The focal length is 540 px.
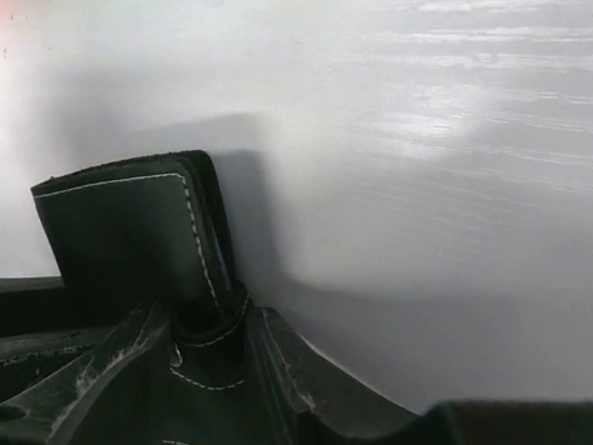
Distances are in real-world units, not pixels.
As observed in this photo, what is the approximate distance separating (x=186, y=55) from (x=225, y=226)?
4.7 cm

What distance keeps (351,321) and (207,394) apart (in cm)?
5.0

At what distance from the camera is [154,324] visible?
11.8 cm

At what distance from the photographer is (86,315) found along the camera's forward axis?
0.589 feet

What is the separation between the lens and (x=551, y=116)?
0.321ft

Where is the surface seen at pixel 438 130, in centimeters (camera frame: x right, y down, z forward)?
(2.7, -1.8, 11.0)

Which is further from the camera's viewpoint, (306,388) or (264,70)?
(264,70)

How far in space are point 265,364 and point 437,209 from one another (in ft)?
0.157

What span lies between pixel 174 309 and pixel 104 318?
3.6cm

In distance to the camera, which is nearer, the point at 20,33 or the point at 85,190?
the point at 85,190

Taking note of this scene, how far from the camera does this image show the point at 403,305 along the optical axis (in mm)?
129

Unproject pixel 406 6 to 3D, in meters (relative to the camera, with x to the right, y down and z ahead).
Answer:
(0.020, -0.040, 0.106)

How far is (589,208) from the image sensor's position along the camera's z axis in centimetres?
9.9

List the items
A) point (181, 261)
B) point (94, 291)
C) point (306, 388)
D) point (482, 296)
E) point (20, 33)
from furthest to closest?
point (20, 33) > point (94, 291) > point (181, 261) > point (482, 296) > point (306, 388)

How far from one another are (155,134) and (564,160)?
0.365 ft

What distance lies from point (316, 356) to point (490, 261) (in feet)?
0.132

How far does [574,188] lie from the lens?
99 millimetres

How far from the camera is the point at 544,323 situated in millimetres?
110

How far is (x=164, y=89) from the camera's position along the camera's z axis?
0.154 m

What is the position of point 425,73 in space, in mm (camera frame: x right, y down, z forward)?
(24, -28, 108)

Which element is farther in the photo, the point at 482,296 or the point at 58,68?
the point at 58,68

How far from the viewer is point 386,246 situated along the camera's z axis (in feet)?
0.415

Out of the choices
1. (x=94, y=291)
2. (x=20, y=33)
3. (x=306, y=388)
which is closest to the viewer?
(x=306, y=388)
